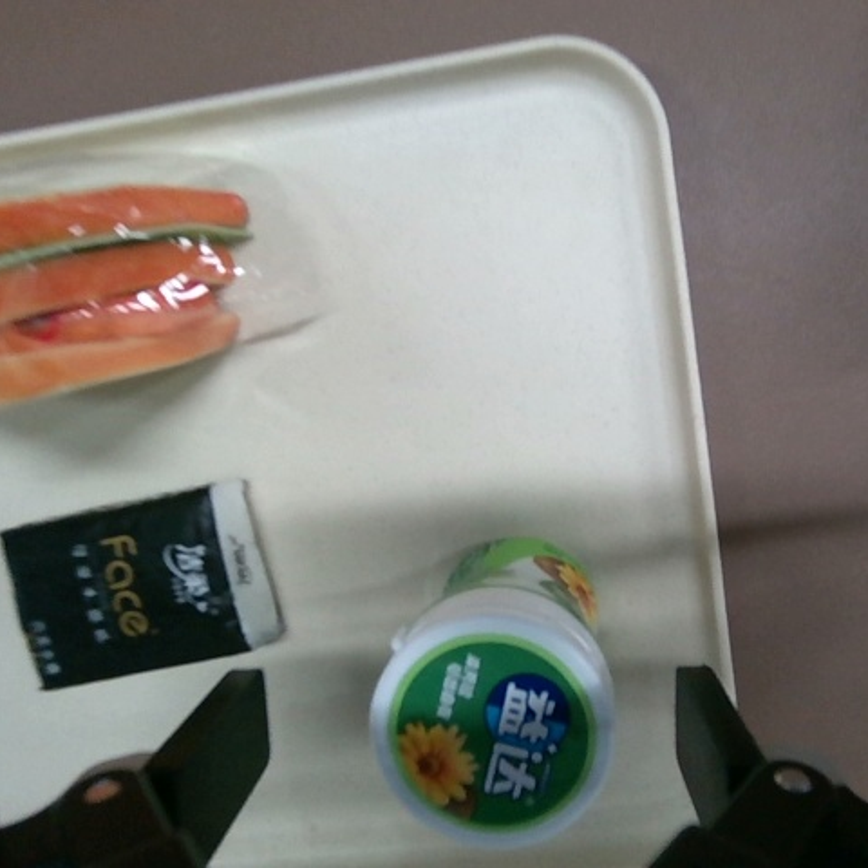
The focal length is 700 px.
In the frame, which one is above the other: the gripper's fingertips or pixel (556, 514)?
pixel (556, 514)
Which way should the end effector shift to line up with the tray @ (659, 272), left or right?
right
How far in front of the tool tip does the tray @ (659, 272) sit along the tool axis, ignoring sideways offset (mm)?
approximately 78 mm
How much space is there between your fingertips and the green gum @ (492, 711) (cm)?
approximately 1.0 cm
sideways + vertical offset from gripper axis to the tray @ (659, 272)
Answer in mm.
right: 53 mm / up: 96 mm
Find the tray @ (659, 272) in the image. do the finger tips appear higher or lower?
lower
